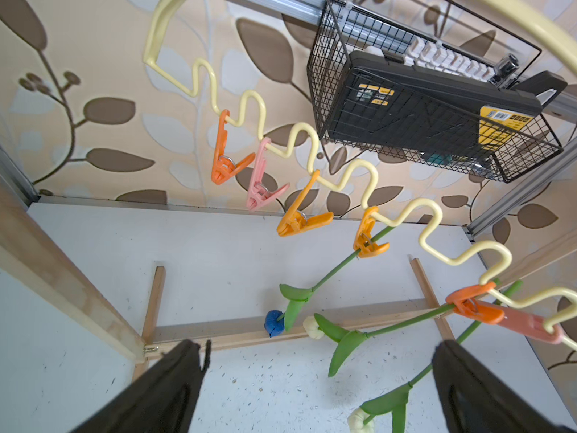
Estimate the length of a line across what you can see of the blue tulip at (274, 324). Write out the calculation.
True size: about 4.1 cm
Edges: (274, 310), (274, 336)
Size in the image = 336 - 310 = 26 px
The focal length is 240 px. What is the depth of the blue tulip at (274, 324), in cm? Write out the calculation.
Distance from the camera = focal length * true size / size in the image = 240 * 4.1 / 26 = 37.8 cm
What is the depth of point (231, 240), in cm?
53.8
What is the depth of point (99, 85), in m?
0.369
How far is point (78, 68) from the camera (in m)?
0.351
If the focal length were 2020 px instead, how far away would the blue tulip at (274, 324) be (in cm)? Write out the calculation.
Distance from the camera = focal length * true size / size in the image = 2020 * 4.1 / 26 = 318.5 cm
